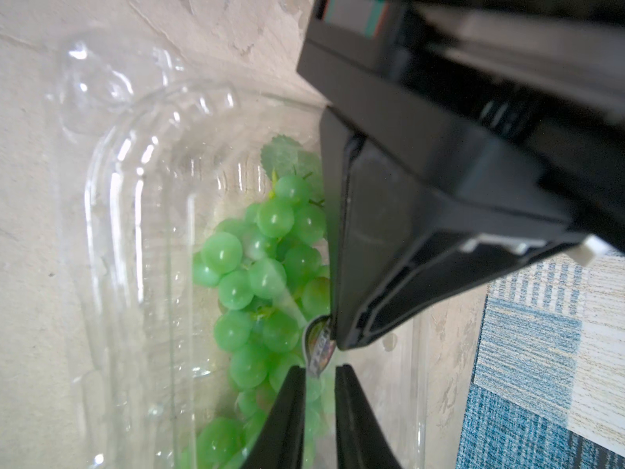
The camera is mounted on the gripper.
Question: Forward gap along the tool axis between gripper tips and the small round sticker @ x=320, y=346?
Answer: 1.2 cm.

